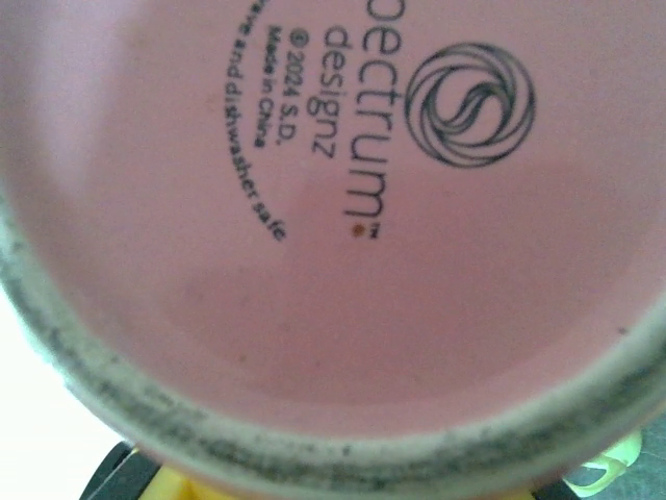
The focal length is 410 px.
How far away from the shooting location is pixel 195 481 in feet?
0.177

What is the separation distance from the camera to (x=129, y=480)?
2.14 inches

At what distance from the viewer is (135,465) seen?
0.057 metres
